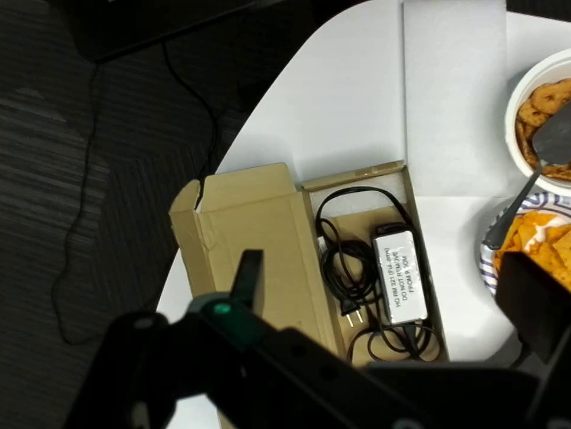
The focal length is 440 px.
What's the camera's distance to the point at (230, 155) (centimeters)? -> 55 cm
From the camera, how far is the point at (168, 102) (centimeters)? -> 135 cm
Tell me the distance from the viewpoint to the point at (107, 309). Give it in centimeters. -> 146 cm
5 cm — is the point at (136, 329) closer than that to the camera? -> No
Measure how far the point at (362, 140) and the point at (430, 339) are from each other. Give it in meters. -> 0.25 m
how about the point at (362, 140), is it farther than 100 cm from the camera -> No
